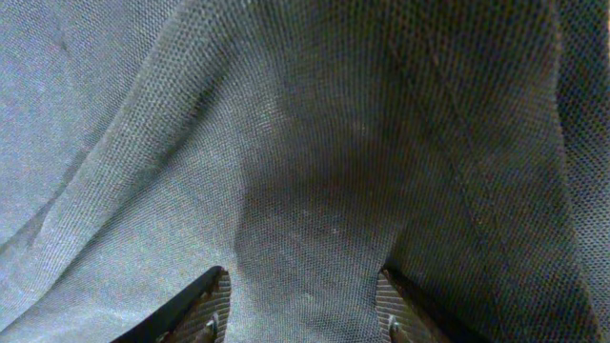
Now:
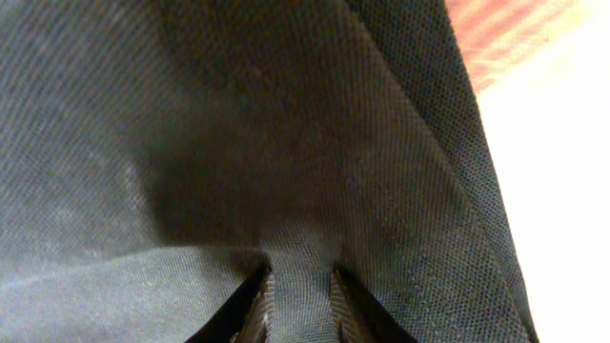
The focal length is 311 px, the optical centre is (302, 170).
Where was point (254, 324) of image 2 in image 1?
on the gripper
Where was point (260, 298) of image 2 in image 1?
on the gripper
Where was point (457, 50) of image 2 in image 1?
out of view
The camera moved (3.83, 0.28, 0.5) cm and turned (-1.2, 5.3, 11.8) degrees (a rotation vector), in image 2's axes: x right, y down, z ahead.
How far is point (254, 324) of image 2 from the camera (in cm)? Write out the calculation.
Match in image 1: it moves with the camera, so can't triangulate
Estimated depth: about 7.0 cm
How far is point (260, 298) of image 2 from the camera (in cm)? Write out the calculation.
Match in image 1: it moves with the camera, so can't triangulate
Estimated depth: about 7.7 cm
